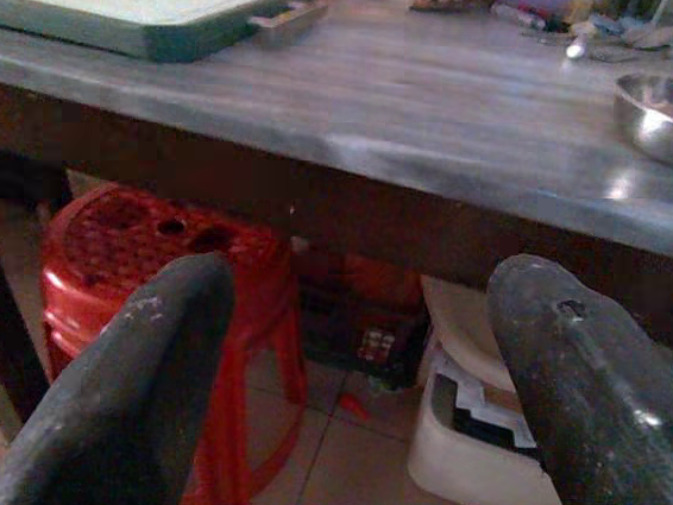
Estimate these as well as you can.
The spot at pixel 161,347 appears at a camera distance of 67 millimeters.
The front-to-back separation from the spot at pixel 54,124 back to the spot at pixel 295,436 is 523 millimeters.
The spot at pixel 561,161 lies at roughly 258 millimeters from the camera.
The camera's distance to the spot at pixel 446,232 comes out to 247 millimeters.
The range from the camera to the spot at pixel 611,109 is 339 millimeters.
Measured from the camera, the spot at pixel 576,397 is 69 millimeters away.
